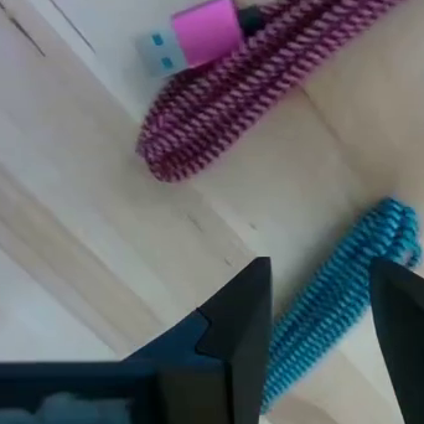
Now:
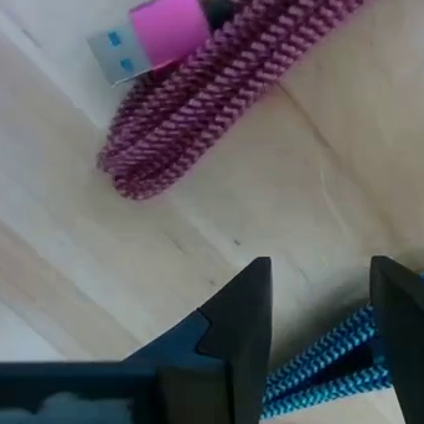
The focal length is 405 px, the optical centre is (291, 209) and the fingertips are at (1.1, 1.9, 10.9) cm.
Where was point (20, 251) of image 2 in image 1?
[53, 227]
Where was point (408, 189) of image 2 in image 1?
[407, 180]
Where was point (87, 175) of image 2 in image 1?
[121, 160]
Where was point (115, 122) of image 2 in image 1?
[152, 112]
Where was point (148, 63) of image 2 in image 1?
[185, 62]
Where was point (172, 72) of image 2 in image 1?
[207, 71]
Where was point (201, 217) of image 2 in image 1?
[223, 202]
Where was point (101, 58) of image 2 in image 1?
[144, 56]
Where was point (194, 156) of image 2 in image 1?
[224, 146]
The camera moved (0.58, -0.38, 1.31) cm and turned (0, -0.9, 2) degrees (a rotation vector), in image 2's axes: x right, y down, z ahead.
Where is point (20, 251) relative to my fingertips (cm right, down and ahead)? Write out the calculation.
Match in image 1: (53, 227)
Lens distortion: small
Corrected for the turn = (53, 227) rotated by (0, 0.9, -2) degrees = (62, 235)
Shift in x = 62 - 20 = 42 px
Pixels from centre = 62 - 291 = -229 px
Depth = (focal length · move right - pixels from centre · move ahead) / shift = (405 · 0.58 - (-229) · 1.31) / 42 = (234.9 - (-299.99)) / 42 = 534.89 / 42 = 12.7 cm
Right of the camera = (x - centre x) · depth / focal length = (20 - 291) · 12.7 / 405 = -8.5 cm
Down from the camera = (y - centre y) · depth / focal length = (251 - 209) · 12.7 / 405 = 1.3 cm
Offset = (right, down, depth) - fingertips = (-8.5, 1.3, 12.7) - (1.1, 1.9, 10.9) = (-9.6, -0.6, 1.8) cm
Would the fingertips close on that exact spot? no
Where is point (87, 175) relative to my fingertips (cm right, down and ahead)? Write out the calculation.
Match in image 1: (121, 160)
Lens distortion: small
Corrected for the turn = (121, 160) rotated by (0, 0.9, -2) degrees = (127, 166)
Shift in x = 127 - 87 = 40 px
Pixels from centre = 127 - 291 = -164 px
Depth = (focal length · move right - pixels from centre · move ahead) / shift = (405 · 0.58 - (-164) · 1.31) / 40 = (234.9 - (-214.84)) / 40 = 449.74 / 40 = 11.2 cm
Right of the camera = (x - centre x) · depth / focal length = (87 - 291) · 11.2 / 405 = -5.6 cm
Down from the camera = (y - centre y) · depth / focal length = (175 - 209) · 11.2 / 405 = -0.9 cm
Offset = (right, down, depth) - fingertips = (-5.6, -0.9, 11.2) - (1.1, 1.9, 10.9) = (-6.7, -2.8, 0.3) cm
Would the fingertips close on that exact spot? no
